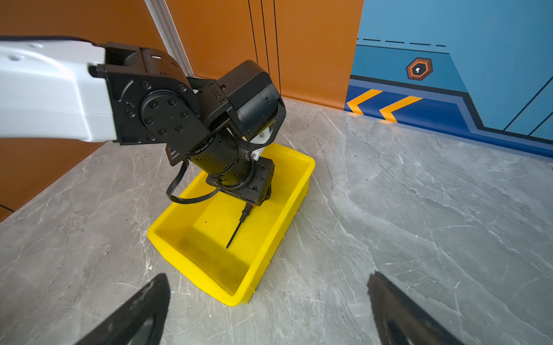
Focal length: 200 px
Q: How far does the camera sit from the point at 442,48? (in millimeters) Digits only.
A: 386
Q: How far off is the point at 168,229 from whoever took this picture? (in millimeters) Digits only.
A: 328
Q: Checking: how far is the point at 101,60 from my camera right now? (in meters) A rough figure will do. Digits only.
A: 0.14
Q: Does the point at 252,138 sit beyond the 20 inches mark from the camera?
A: no
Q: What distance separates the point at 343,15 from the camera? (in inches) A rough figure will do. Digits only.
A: 17
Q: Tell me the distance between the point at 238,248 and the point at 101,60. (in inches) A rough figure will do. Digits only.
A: 12
